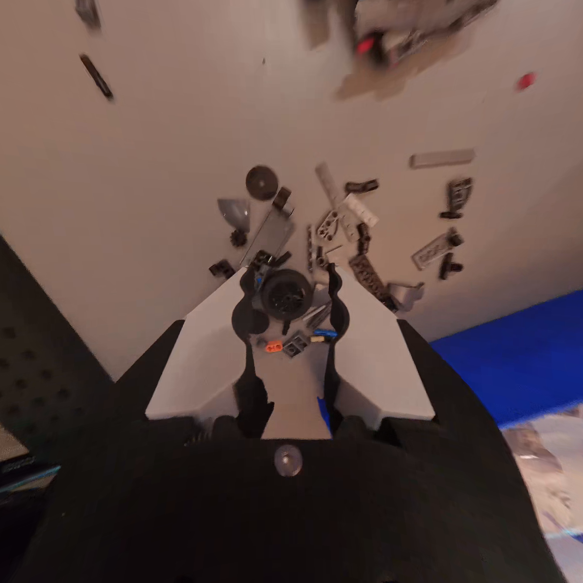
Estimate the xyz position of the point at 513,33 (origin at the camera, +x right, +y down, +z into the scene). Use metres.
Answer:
(0.150, -0.175, 0.165)

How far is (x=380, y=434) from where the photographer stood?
65 millimetres

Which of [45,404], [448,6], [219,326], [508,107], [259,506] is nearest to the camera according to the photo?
[259,506]

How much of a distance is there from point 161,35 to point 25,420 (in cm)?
32.1

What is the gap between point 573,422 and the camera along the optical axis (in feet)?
0.486

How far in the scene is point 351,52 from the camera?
16.4 centimetres

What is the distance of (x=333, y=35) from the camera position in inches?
6.30

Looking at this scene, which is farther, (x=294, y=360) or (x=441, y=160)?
(x=294, y=360)

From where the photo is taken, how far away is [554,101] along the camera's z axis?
7.08 inches

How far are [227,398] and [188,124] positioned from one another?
0.187 meters

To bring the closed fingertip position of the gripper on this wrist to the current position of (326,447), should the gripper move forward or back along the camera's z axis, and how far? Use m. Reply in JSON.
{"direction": "back", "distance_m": 0.101}

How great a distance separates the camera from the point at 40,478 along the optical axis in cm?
26.5

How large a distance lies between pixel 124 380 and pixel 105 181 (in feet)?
0.575

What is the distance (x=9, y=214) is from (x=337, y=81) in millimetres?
255

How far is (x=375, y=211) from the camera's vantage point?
197 mm

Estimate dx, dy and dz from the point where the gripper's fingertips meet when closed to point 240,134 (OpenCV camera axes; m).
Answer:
(-0.037, -0.097, 0.022)

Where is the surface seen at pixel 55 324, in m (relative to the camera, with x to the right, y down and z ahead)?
(-0.195, 0.027, 0.203)

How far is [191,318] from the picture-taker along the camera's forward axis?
3.61 inches

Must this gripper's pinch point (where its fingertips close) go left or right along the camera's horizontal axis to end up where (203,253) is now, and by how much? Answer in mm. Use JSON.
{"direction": "left", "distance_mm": 72}

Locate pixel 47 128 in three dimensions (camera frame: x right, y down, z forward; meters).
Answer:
(-0.165, -0.110, 0.166)

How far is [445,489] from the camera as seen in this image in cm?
4.6

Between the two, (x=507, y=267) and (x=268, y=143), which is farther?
(x=507, y=267)

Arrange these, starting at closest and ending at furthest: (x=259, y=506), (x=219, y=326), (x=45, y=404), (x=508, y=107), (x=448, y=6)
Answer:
(x=259, y=506) → (x=219, y=326) → (x=448, y=6) → (x=508, y=107) → (x=45, y=404)

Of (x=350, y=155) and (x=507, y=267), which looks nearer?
(x=350, y=155)

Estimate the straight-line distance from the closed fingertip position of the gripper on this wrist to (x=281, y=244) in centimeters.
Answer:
5.2

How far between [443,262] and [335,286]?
5.74 inches

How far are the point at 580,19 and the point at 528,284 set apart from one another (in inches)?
7.45
